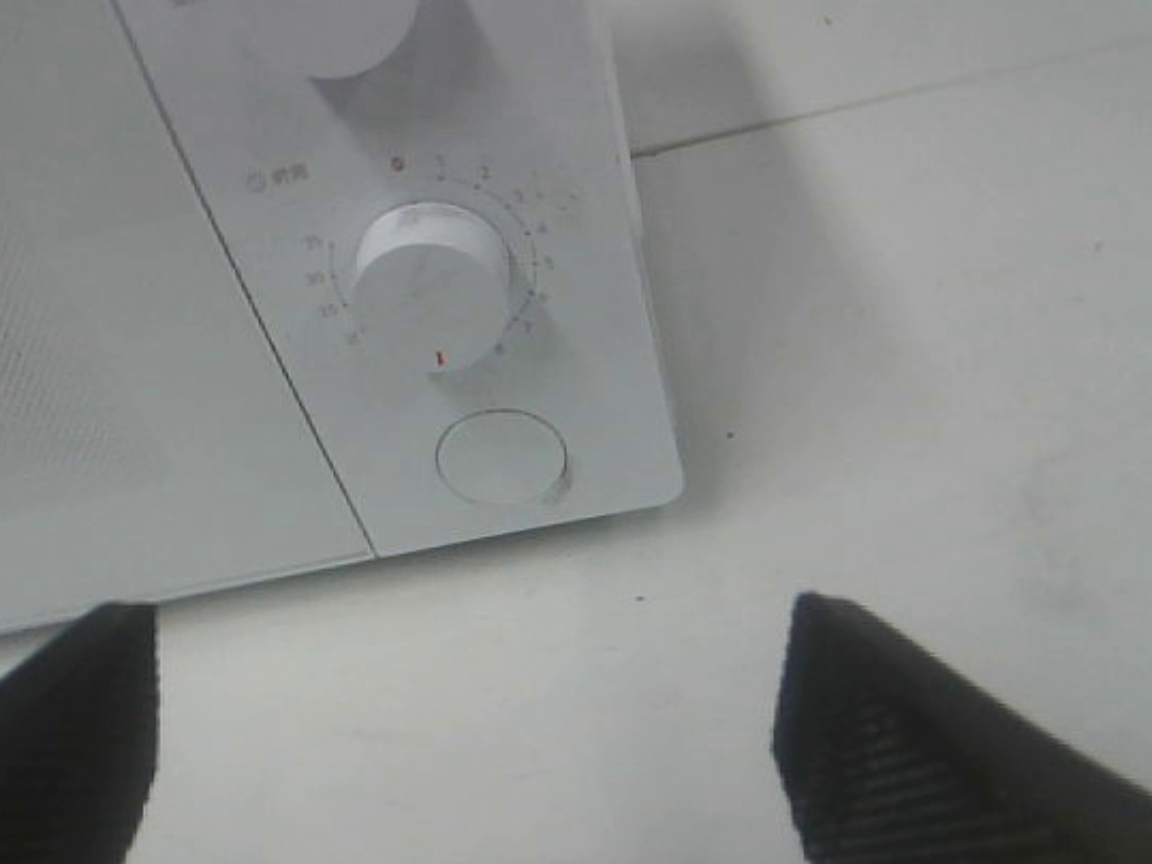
The round button at x=499, y=456 less wide than 4.7cm? Reply YES or NO. YES
Depth reading at the round button at x=499, y=456 (cm)? 29
Depth reading at the microwave (cm)? 25
